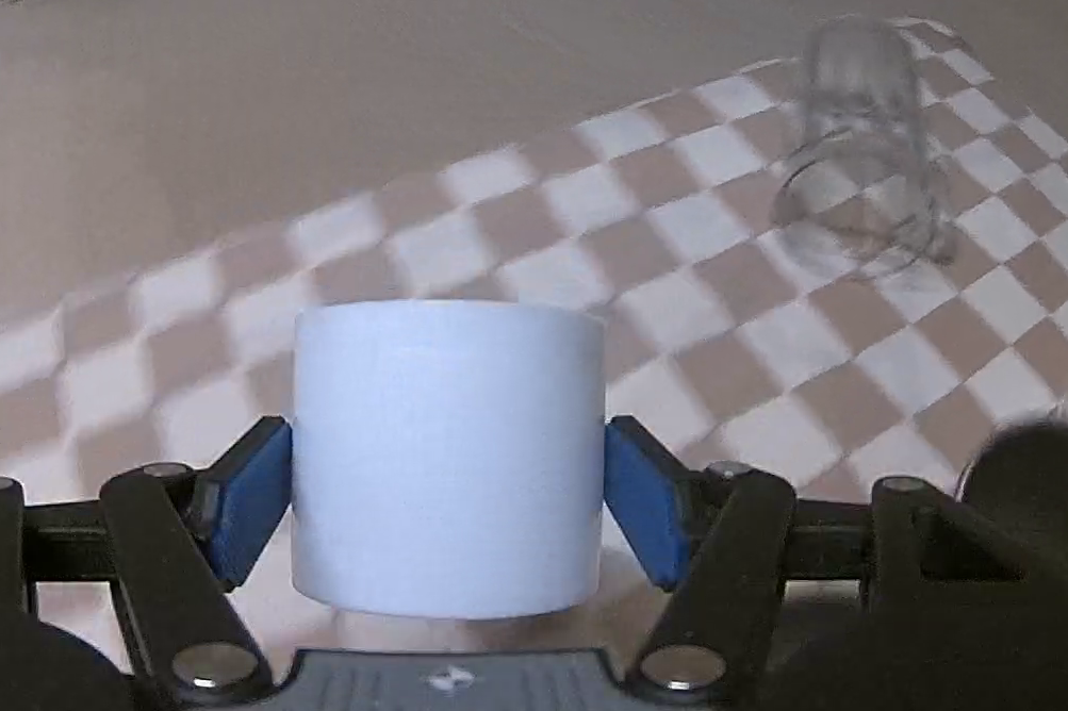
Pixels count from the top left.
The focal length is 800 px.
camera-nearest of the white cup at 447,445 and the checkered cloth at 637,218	white cup
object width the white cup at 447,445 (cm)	5.3
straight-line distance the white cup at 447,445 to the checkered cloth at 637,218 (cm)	27.5
